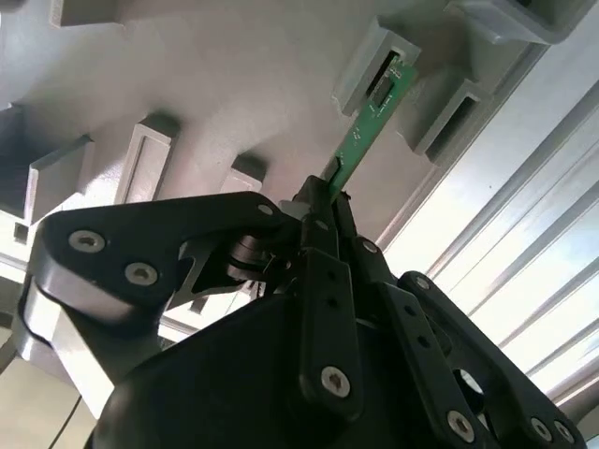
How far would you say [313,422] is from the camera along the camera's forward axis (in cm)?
6.1

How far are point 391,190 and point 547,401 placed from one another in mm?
121

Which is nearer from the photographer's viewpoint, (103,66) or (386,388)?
(386,388)

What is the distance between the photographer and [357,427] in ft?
0.218

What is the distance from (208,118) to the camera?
17.9 centimetres

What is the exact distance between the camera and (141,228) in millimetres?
85

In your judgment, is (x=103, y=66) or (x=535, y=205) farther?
(x=535, y=205)

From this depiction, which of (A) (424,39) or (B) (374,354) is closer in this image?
(B) (374,354)

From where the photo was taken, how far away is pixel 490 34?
0.155 meters

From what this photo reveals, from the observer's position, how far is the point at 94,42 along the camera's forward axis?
164 mm

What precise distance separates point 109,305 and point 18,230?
218mm

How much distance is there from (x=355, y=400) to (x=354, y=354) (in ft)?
0.036

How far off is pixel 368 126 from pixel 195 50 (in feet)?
0.275

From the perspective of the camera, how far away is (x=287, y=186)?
7.69 inches

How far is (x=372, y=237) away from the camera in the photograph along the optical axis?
210 mm

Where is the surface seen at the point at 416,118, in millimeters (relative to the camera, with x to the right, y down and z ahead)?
(54, -48, 170)

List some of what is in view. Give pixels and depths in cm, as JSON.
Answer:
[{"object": "grey upright slot block", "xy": [370, 61], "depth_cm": 14.3}]

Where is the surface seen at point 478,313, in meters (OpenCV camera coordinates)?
(0.119, 0.061, 0.243)
